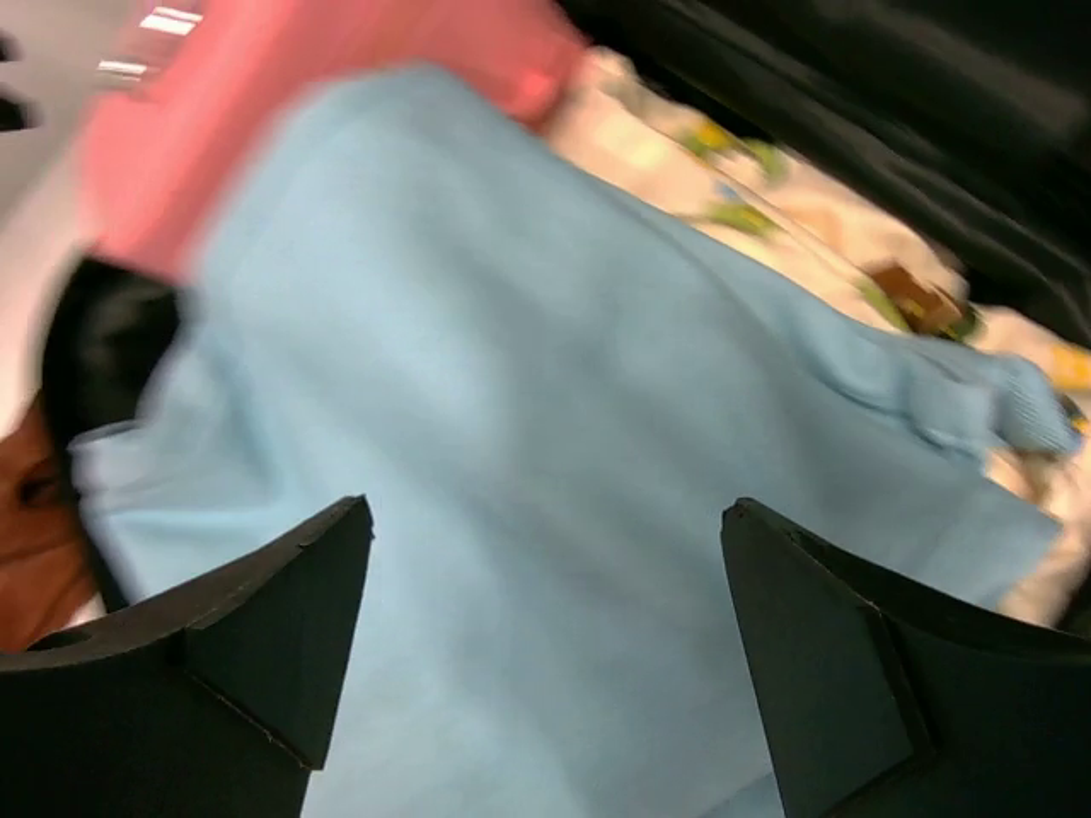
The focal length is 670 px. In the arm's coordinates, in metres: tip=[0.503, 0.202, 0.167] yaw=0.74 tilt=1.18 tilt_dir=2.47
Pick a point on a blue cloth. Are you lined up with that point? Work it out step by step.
Blue cloth: at (512, 341)
Going straight down, the gripper lands at: (611, 539)
Gap right in the image ≈ -0.027 m
Gap up in the image ≈ 0.061 m
Image right, in the arm's axes = (cos(yaw), sin(yaw)) = (cos(0.74), sin(0.74)) = (0.738, 0.674)
Image up, in the arm's axes = (-sin(yaw), cos(yaw)) = (-0.674, 0.738)
Move = gap right × image right + gap up × image up = -0.027 × (0.738, 0.674) + 0.061 × (-0.674, 0.738) = (-0.061, 0.027) m
New position = tip + move = (0.503, 0.202) + (-0.061, 0.027) = (0.442, 0.229) m
Length of the move = √((-0.061)² + 0.027²) = 0.067 m
Lined up (within 0.02 m)? 0.067 ≥ 0.02, so no
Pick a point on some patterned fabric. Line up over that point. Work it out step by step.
Patterned fabric: at (819, 222)
Going straight down, the gripper lands at: (611, 539)
Gap right in the image ≈ 0.069 m
Gap up in the image ≈ 0.120 m
Image right, in the arm's axes = (cos(yaw), sin(yaw)) = (cos(0.74), sin(0.74)) = (0.738, 0.674)
Image up, in the arm's axes = (-sin(yaw), cos(yaw)) = (-0.674, 0.738)
Move = gap right × image right + gap up × image up = 0.069 × (0.738, 0.674) + 0.120 × (-0.674, 0.738) = (-0.030, 0.135) m
New position = tip + move = (0.503, 0.202) + (-0.030, 0.135) = (0.473, 0.337) m
Length of the move = √((-0.030)² + 0.135²) = 0.138 m
Lined up before the move (within 0.02 m)? 0.138 ≥ 0.02, so no
